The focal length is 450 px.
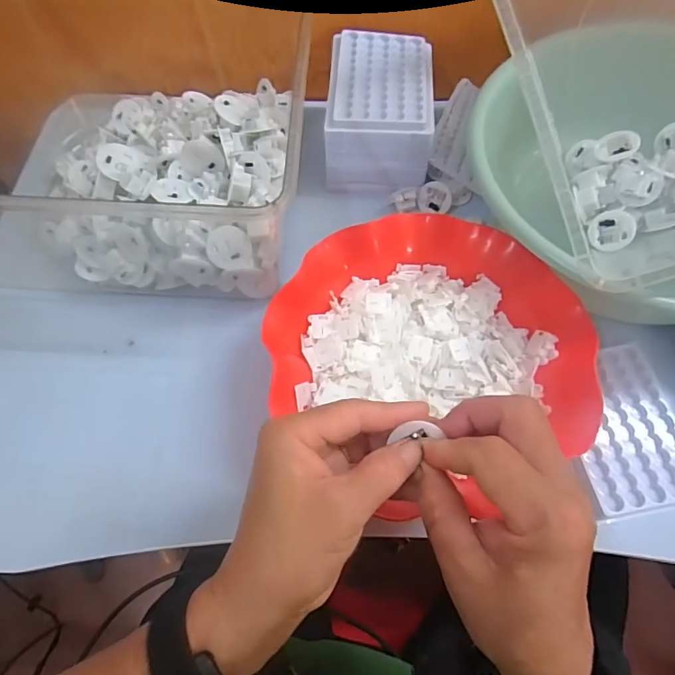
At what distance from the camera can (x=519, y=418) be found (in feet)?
0.70

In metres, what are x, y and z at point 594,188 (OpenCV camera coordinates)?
(0.212, -0.123, 0.374)

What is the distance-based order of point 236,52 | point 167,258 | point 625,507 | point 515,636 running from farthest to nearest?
1. point 236,52
2. point 167,258
3. point 625,507
4. point 515,636

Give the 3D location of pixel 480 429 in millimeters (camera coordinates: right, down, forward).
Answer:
(71, 46, 227)

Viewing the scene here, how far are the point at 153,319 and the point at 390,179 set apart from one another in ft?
0.86

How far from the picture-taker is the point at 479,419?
22.7cm

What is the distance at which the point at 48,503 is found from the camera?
0.33 metres

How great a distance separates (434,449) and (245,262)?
0.687 feet

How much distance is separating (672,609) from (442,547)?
1012mm

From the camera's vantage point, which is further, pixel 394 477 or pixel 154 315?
pixel 154 315

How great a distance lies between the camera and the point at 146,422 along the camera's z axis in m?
0.36

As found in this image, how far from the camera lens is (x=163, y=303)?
1.329 feet

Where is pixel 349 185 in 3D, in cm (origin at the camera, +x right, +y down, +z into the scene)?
(1.2, -15.5, 45.9)

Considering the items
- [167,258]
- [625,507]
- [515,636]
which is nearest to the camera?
[515,636]

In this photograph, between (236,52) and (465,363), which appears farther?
(236,52)

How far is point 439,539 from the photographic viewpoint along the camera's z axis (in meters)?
0.21

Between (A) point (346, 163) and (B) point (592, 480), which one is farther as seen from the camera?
(A) point (346, 163)

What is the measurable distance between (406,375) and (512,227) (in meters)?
0.13

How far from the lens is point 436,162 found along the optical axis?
0.44 meters

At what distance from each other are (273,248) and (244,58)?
0.903ft

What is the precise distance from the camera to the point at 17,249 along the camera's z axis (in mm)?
416

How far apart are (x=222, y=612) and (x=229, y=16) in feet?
1.72

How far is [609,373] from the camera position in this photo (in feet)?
1.18
